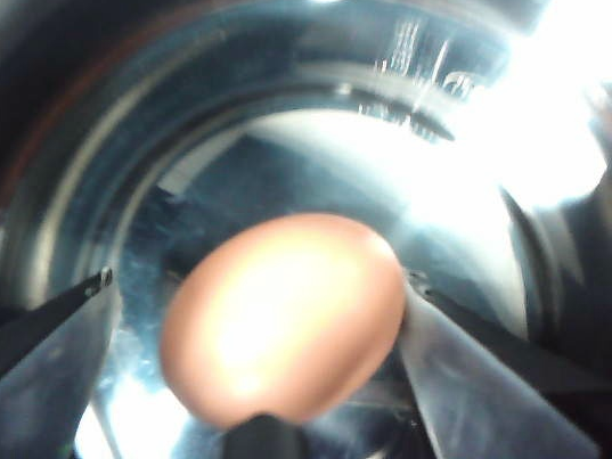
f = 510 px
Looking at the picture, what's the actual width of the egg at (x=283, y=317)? 4.0 cm.
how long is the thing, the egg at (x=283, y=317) 5.6 cm.
